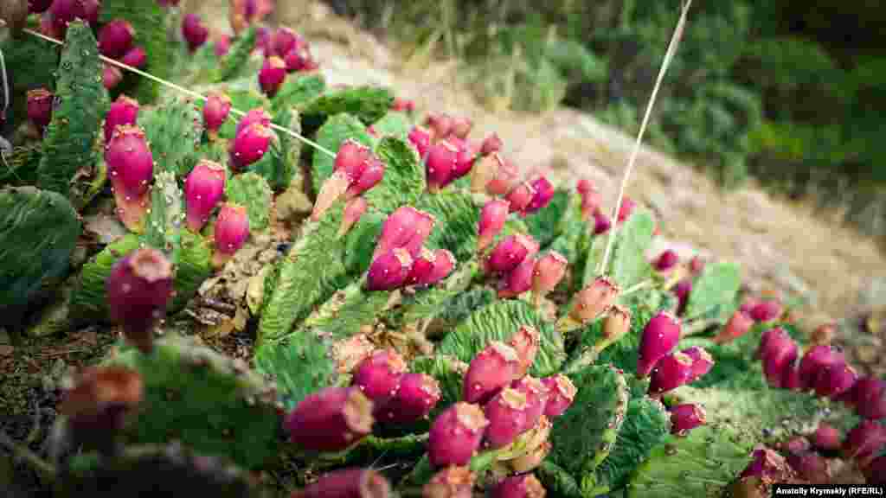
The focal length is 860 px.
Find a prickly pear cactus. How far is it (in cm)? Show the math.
Pixel: (203, 403)
Edge pixels: (111, 355), (281, 440)
Size in the image = √((281 − 111)² + (440 − 355)²) = 190 px
Physical size ≈ 5.9 cm
Depth = focal length × physical size ÷ size in the image = 860 × 5.9 ÷ 190 = 26.7 cm
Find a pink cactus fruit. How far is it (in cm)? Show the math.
Pixel: (130, 174)
Edge pixels: (125, 125), (135, 232)
Size in the image = √((135 − 125)² + (232 − 125)²) = 107 px
Physical size ≈ 4.5 cm
Depth = focal length × physical size ÷ size in the image = 860 × 4.5 ÷ 107 = 36.2 cm
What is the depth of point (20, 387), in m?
0.33
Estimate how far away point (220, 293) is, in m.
0.41
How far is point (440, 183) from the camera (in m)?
0.46
